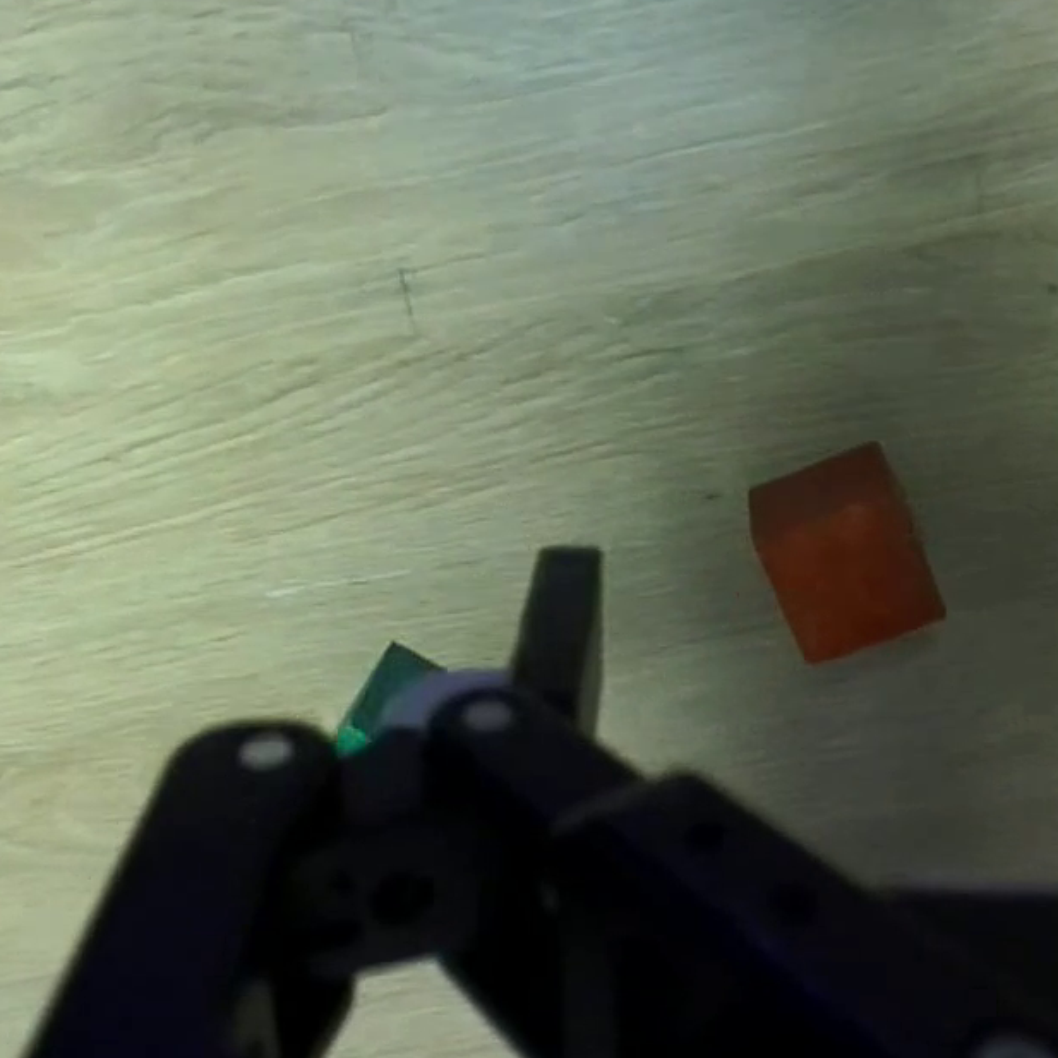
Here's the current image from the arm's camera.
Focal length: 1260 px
I need the width of the orange block at column 830, row 513. No need to be exact. Tell me briefly.
About 4 cm.
